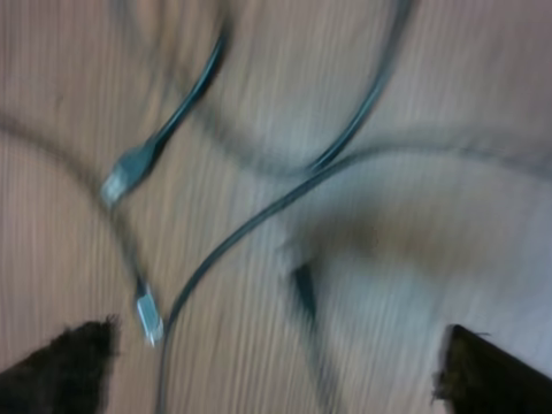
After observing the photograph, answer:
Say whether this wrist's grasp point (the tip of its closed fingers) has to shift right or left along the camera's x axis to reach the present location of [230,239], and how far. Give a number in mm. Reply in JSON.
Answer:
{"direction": "left", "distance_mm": 24}

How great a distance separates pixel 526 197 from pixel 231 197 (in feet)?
0.418

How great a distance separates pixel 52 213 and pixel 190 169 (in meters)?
0.113

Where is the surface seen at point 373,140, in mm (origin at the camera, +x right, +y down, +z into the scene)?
(42, -28, 159)

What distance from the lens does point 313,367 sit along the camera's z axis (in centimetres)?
18.5

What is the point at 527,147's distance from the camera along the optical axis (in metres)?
0.137

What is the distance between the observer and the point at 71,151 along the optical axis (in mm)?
228

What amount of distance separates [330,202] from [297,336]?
0.229 ft

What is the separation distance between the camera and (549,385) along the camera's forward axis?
0.208 feet

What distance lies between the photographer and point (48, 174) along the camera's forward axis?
238 millimetres

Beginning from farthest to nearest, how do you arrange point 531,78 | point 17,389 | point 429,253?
point 429,253
point 531,78
point 17,389

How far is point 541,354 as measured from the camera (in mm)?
145

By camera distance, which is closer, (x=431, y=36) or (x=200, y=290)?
(x=431, y=36)

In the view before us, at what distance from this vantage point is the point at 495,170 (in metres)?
0.143

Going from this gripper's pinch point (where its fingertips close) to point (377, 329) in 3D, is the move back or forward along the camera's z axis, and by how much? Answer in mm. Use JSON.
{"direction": "forward", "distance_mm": 74}

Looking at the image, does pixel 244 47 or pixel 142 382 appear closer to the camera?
pixel 244 47

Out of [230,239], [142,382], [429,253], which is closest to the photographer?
[429,253]

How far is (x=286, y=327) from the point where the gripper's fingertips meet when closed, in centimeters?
9.6

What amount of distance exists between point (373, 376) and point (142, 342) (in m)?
0.138

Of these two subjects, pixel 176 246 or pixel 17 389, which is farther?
pixel 176 246

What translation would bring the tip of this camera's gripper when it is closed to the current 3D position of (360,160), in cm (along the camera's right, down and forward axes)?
(3.6, -5.5, 6.7)

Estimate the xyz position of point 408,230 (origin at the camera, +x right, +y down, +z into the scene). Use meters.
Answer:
(0.057, 0.010, 0.158)

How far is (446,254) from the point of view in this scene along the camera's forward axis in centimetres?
15.4

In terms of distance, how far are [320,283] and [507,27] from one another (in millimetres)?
128

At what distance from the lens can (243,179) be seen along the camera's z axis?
185mm

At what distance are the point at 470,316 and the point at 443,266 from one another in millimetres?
24

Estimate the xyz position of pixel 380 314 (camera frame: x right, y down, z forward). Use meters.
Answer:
(0.047, 0.049, 0.168)
